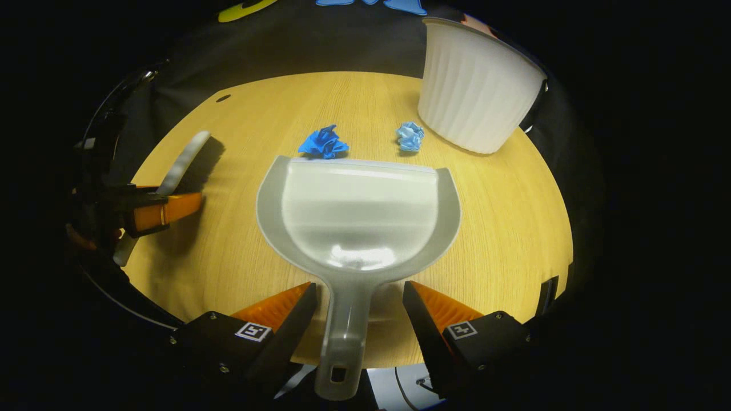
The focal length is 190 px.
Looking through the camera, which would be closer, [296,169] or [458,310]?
[458,310]

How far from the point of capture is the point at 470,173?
243 millimetres

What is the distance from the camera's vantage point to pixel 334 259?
0.552 feet

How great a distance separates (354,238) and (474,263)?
0.144m

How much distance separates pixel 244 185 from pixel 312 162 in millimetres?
99

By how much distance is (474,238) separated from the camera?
193 millimetres

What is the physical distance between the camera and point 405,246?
180 millimetres

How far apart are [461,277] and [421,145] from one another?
0.218 meters

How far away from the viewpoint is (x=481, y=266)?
0.176 m

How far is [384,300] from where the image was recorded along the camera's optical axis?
0.156 m

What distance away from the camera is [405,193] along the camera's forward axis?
0.681 feet

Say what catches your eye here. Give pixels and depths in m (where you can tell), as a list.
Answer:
- dark blue paper ball (322, 142): 0.211 m
- white garbage bin (476, 86)
- light blue paper ball (409, 136): 0.233 m
- dustpan (357, 216): 0.191 m

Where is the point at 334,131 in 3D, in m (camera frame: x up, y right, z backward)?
(0.138, -0.049, -0.255)

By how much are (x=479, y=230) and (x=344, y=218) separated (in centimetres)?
16.8

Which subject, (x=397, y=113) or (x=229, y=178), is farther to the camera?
(x=397, y=113)

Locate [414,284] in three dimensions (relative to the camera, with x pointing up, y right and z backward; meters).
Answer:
(-0.071, 0.041, -0.138)

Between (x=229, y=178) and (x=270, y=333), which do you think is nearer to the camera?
(x=270, y=333)

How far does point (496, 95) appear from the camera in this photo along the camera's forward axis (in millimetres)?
145
